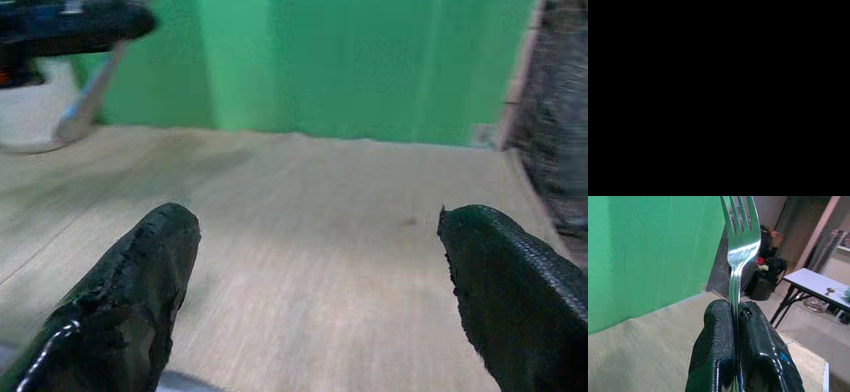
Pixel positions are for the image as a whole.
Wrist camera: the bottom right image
Find the distance between the fork at x=738, y=245 and the camera. (Unit: cm) Round it. Number only. Answer: 11
whats closer to the camera the spot at pixel x=740, y=259 or the spot at pixel x=649, y=253 Answer: spot at pixel x=740, y=259
Depth reading at the spot at pixel x=674, y=229, in cm? Round it. Number only. Answer: 28
From this vantage point, how far off is the spot at pixel x=758, y=332, in cm? Round it. Number only. Answer: 6
Can you tell how far the spot at pixel x=705, y=332 is from the camera, in cm? Round it. Number only. Answer: 7
Estimate the camera's range to the spot at pixel x=773, y=331. (Unit: cm) Round it. Number only. Answer: 7
The spot at pixel x=816, y=374 — depth, in cm? Round it. Number only. Answer: 33
Find the distance between the fork at x=738, y=245 and the spot at pixel x=649, y=253. (Unit: cm) Round it. Number only. Answer: 19
